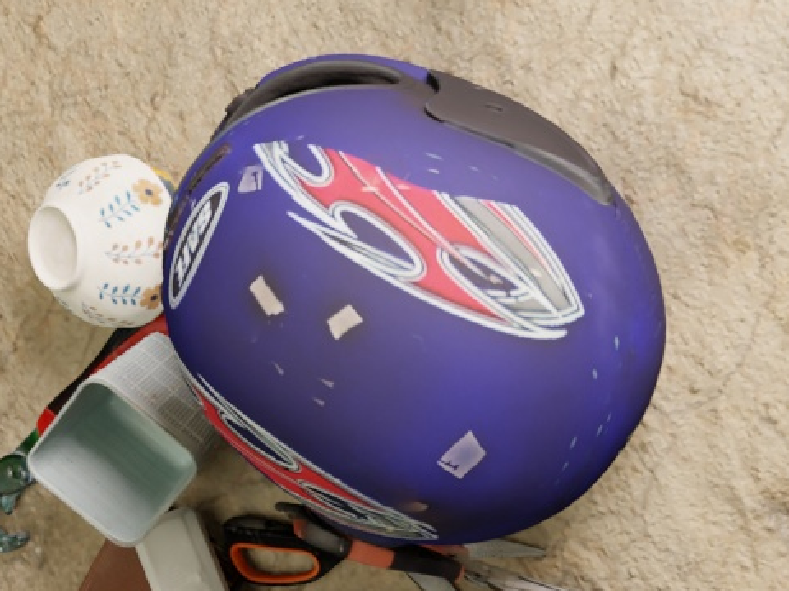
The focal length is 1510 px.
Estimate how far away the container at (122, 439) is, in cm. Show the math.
Edge pixels: (169, 339), (47, 491)
Actual size ≈ 12.7 cm
Size in pixels = sqrt((169 - 47)^2 + (491 - 339)^2) = 195 px
Distance = focal length * actual size / size in pixels = 1510 * 12.7 / 195 = 98.3 cm
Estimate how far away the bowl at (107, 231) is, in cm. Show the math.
Edge pixels: (110, 154), (110, 328)
Actual size ≈ 11.4 cm
Size in pixels = 328 - 154 = 174 px
Distance = focal length * actual size / size in pixels = 1510 * 11.4 / 174 = 98.9 cm
